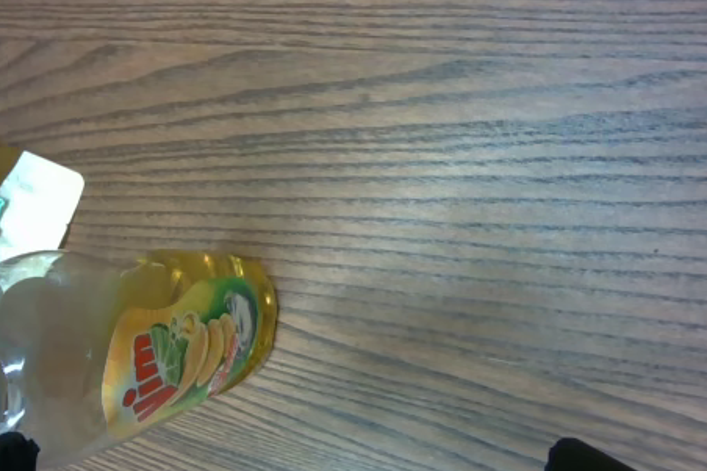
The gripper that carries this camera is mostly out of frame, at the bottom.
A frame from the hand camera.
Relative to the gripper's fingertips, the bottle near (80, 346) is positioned 2 inches to the left, 0 inches up and 1 inch forward.
